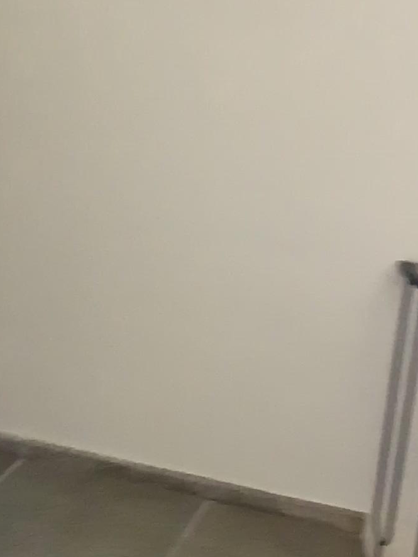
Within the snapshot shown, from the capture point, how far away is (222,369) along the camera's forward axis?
3.19 meters

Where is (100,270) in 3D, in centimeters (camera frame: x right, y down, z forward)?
(-35, -3, 323)

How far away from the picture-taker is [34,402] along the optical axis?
3.42 meters

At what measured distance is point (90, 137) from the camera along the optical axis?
10.3 feet

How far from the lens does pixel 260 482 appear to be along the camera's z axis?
128 inches

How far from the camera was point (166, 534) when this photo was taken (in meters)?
3.07

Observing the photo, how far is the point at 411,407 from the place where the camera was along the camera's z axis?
119 inches

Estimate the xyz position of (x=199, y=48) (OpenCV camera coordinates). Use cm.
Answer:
(-3, -67, 296)

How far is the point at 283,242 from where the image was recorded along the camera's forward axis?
3029mm

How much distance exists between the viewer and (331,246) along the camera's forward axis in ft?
9.81

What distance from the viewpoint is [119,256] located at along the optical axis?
3.20 meters
